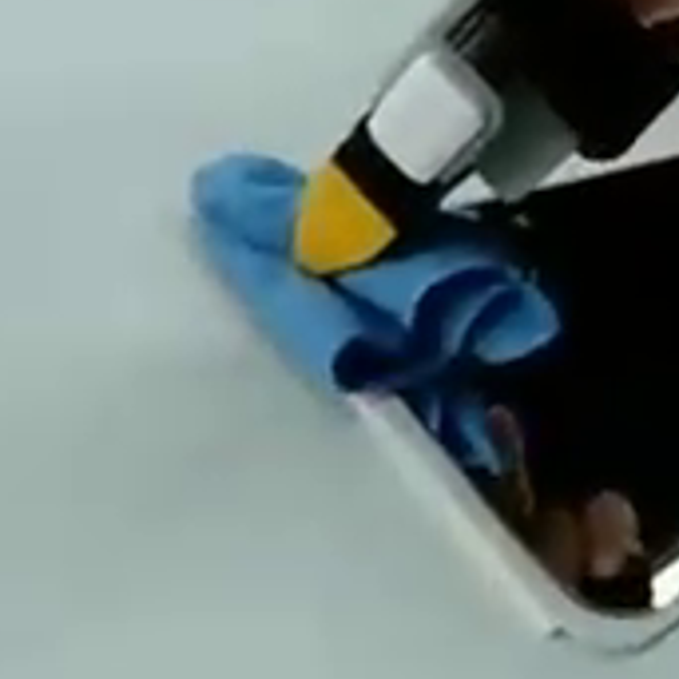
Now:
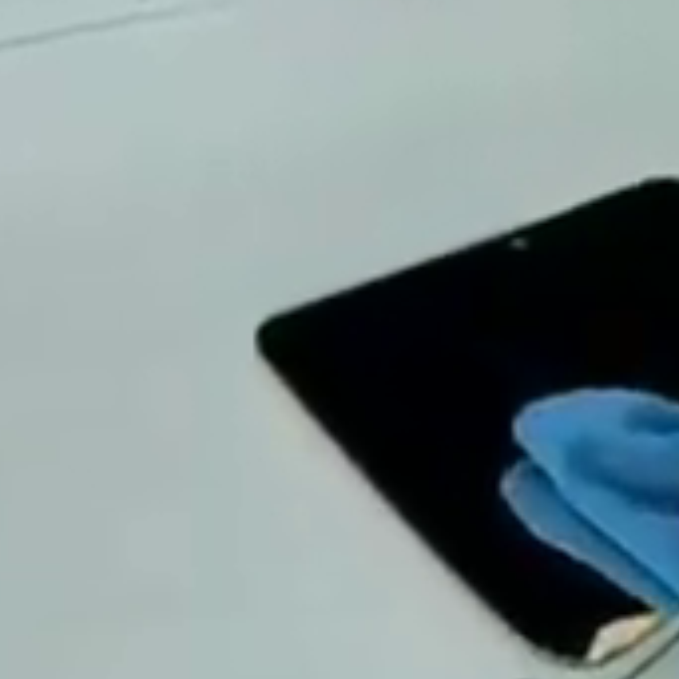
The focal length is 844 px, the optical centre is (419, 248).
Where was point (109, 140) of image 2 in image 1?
[145, 53]
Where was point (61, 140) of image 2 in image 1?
[96, 49]
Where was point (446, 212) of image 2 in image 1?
hidden
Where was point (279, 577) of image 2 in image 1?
[298, 502]
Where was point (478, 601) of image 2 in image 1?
[502, 545]
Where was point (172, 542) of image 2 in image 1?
[188, 455]
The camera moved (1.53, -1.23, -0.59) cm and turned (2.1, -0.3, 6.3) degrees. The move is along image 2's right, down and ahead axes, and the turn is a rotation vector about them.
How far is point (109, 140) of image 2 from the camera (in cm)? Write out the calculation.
Match in image 1: (145, 53)
Lens distortion: too large to triangulate
Estimated depth ≈ 41.7 cm
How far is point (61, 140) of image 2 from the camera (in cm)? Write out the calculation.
Match in image 1: (96, 49)
Lens distortion: too large to triangulate
Estimated depth ≈ 41.6 cm
